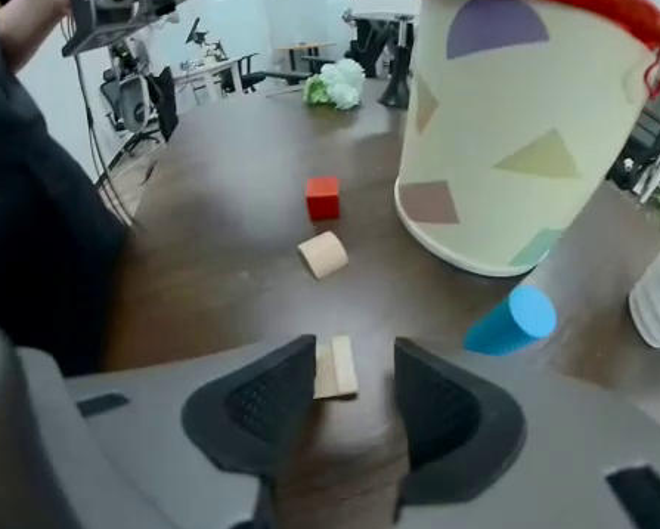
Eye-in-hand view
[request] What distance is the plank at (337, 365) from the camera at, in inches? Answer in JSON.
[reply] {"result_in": 5.5}
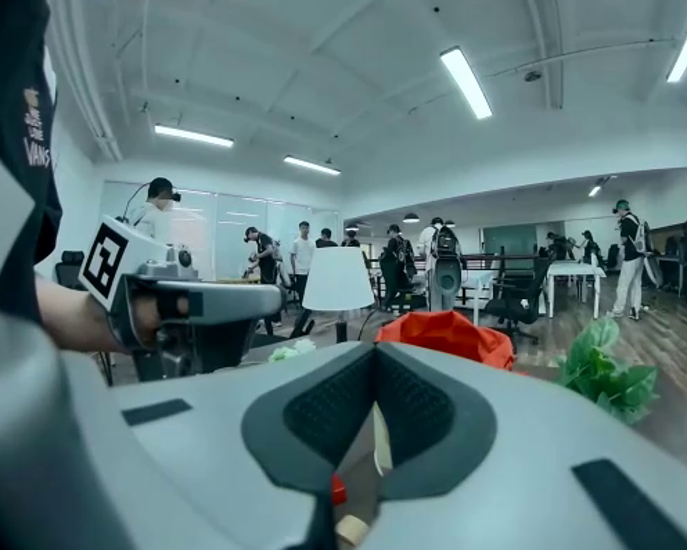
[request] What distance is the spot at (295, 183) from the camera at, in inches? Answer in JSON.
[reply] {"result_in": 190.6}
